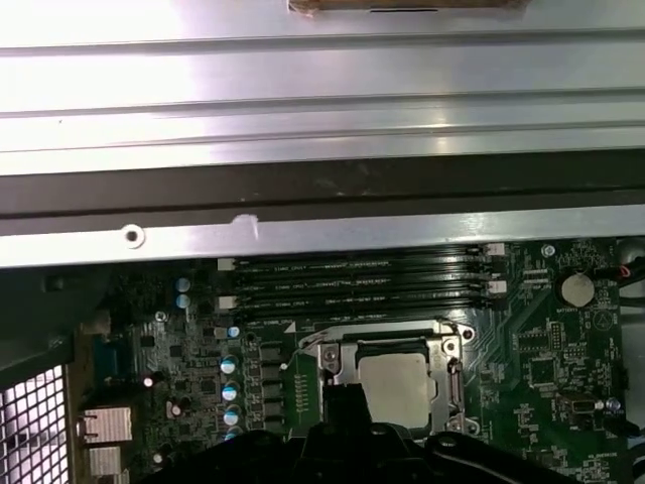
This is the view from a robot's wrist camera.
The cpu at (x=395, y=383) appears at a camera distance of 22cm.
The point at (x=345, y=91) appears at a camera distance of 25cm.
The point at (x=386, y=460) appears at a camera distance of 10cm.
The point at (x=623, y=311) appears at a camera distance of 25cm.
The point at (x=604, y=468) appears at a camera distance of 24cm.
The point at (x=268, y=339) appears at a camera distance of 23cm.
